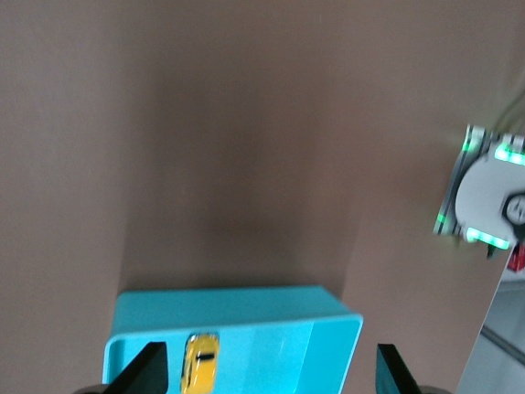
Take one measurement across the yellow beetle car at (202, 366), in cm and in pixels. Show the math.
Real size: about 4.5 cm
Endpoints: (184, 364), (215, 369)
Size in pixels = sqrt((215 - 184)^2 + (369 - 364)^2) = 31 px
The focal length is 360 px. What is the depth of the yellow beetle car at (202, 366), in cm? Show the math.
Depth = focal length * real size / size in pixels = 360 * 4.5 / 31 = 52.3 cm
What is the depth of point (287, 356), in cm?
59.5
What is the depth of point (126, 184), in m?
0.40
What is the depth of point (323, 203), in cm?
52.4
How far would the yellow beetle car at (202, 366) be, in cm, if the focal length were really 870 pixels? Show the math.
Depth = focal length * real size / size in pixels = 870 * 4.5 / 31 = 126.3 cm
